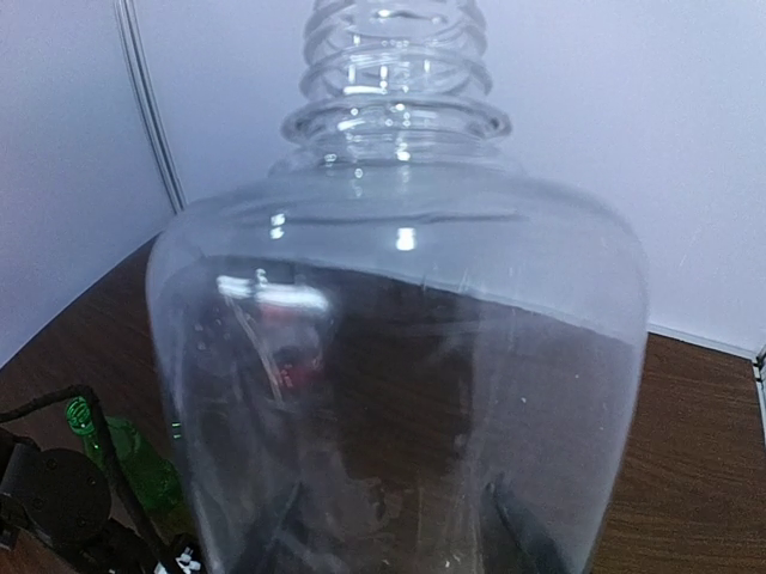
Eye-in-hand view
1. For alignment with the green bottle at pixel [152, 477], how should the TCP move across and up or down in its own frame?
0.224m left; 0.202m down
